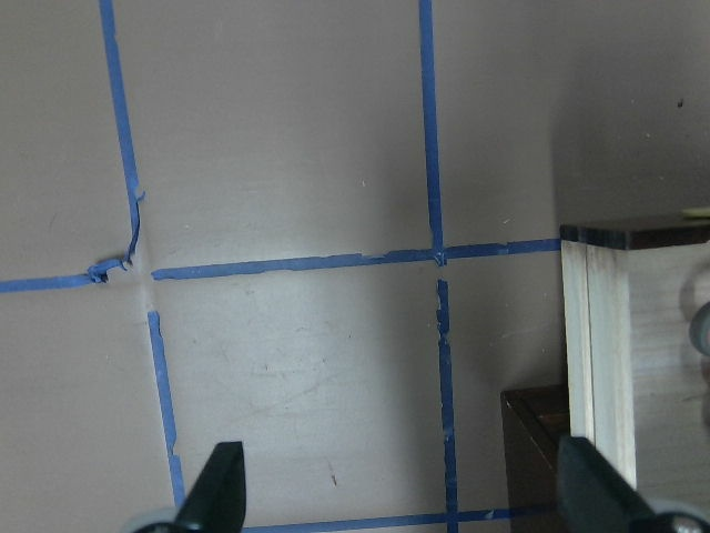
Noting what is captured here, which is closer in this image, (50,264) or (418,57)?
(418,57)

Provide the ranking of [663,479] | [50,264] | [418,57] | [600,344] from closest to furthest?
1. [600,344]
2. [663,479]
3. [418,57]
4. [50,264]

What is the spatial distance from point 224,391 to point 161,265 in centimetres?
12.0

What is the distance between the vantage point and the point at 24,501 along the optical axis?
46.1 cm

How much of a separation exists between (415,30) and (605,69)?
0.495 ft

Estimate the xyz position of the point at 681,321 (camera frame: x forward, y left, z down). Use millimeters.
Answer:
(308, -194, 34)

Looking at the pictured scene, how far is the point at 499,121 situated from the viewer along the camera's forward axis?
406mm

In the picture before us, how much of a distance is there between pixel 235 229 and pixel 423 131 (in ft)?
0.560

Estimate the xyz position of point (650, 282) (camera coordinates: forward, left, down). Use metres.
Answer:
(0.304, -0.173, 0.010)

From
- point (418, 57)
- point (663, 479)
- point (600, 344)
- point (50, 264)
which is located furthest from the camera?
point (50, 264)

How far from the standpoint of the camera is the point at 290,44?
39.6 cm

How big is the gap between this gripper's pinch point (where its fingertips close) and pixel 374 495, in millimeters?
335

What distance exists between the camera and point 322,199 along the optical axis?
0.416m

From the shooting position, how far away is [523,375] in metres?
0.441

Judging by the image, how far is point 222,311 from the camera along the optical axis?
43.2 cm

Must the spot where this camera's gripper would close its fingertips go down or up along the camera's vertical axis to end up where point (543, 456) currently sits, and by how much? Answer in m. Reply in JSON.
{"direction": "down", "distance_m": 0.070}

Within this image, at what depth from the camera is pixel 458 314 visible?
17.03 inches

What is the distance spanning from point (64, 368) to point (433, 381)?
317mm

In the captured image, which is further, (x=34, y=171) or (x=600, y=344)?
(x=34, y=171)

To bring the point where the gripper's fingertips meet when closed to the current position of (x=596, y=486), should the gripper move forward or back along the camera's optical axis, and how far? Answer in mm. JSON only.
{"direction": "back", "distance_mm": 39}

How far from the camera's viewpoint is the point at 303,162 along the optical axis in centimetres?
41.2

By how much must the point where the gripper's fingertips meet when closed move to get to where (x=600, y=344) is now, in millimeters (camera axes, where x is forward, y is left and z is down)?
(119, -119, -15)

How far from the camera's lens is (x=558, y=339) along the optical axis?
0.436 m

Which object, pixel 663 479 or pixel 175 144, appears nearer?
pixel 663 479

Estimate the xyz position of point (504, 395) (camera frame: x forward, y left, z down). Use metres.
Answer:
(0.437, -0.123, 0.111)

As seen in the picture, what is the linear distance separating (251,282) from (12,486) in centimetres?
29.1

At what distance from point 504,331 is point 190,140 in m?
0.302
